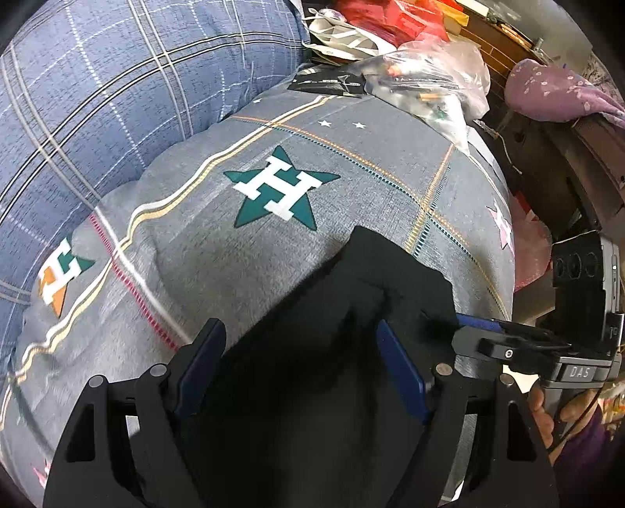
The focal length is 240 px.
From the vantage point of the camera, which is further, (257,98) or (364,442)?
(257,98)

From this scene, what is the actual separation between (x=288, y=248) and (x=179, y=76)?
252 millimetres

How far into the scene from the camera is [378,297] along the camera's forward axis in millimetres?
142

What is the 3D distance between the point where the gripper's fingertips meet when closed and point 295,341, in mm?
16

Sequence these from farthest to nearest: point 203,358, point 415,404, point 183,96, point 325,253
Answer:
point 183,96 > point 325,253 > point 203,358 > point 415,404

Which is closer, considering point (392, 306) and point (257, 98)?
point (392, 306)

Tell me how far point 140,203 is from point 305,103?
10.33 inches

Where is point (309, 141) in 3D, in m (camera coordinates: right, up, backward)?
(0.010, 0.127, -0.246)

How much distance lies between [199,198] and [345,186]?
13.3 cm

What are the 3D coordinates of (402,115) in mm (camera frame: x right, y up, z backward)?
(174, 239, -331)

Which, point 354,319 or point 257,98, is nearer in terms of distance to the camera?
point 354,319

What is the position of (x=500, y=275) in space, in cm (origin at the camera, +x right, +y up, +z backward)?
(24.8, -2.4, -22.2)

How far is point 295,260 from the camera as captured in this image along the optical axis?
6.90 inches

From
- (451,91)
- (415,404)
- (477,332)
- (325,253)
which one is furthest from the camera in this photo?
(451,91)

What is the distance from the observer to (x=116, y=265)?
155mm

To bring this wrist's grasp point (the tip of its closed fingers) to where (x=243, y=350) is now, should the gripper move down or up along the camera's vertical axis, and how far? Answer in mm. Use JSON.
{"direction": "down", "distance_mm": 23}

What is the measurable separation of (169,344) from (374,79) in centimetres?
47.3

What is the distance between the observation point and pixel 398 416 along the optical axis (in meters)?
0.12

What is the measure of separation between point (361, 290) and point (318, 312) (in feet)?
0.10

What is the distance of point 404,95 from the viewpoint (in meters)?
0.32

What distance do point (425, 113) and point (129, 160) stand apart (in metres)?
0.45

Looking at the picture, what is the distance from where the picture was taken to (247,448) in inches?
4.24

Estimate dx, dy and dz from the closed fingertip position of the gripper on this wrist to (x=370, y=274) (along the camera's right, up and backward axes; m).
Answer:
(0.044, 0.023, -0.014)

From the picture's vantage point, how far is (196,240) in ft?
0.57

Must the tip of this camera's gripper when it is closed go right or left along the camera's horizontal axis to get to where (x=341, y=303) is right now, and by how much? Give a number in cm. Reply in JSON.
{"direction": "right", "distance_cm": 2.5}

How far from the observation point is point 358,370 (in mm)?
128

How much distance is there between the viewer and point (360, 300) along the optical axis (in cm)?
14.1
